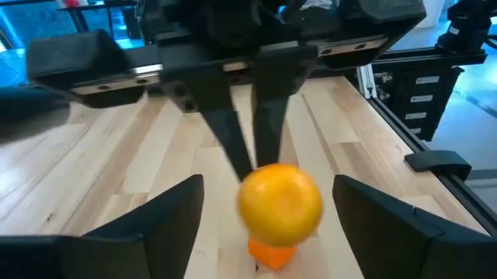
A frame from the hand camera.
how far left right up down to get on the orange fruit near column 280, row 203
0.1 inches right and 0.2 inches down in the gripper's own frame.
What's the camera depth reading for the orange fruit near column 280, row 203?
4.2 inches or so.
